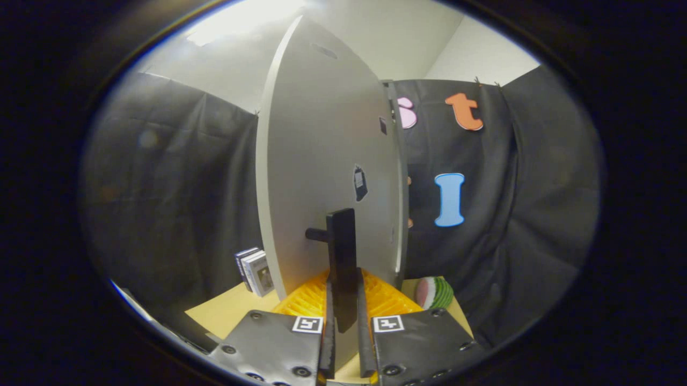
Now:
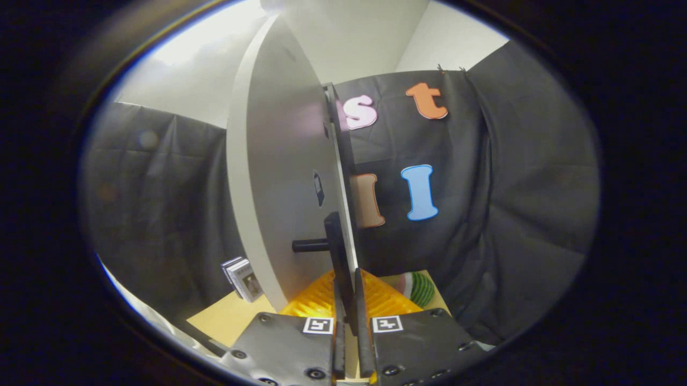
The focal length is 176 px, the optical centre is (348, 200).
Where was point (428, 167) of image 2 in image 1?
[461, 176]
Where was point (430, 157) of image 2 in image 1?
[463, 167]
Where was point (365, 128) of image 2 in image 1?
[404, 130]
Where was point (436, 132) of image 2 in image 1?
[470, 143]
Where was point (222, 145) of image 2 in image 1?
[250, 130]
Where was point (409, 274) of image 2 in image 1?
[431, 279]
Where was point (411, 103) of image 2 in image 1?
[450, 111]
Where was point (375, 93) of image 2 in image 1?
[416, 97]
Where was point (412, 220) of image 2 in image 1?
[438, 226]
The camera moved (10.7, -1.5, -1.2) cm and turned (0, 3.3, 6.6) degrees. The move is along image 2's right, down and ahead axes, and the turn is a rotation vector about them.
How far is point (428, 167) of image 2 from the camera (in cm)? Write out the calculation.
In image 1: (461, 176)
Lens distortion: too large to triangulate
Depth ≈ 79.2 cm
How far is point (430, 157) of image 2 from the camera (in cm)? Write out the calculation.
In image 1: (463, 167)
Lens distortion: too large to triangulate
Depth ≈ 78.1 cm
